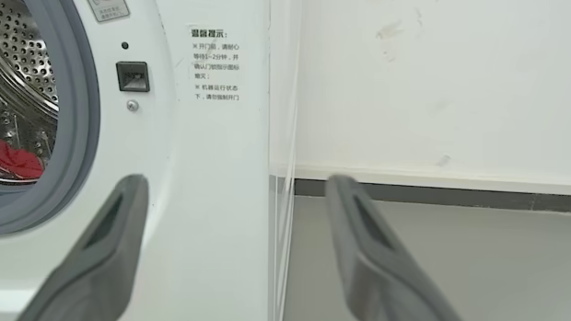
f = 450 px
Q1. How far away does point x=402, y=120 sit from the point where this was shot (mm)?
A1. Approximately 943 mm

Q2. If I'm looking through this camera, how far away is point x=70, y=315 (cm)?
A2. Approximately 6.9 cm

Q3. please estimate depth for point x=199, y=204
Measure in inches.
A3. Approximately 13.4 in

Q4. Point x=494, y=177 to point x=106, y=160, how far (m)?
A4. Approximately 0.843 m

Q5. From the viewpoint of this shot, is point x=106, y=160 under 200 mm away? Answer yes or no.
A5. No

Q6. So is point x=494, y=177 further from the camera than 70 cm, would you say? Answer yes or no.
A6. Yes

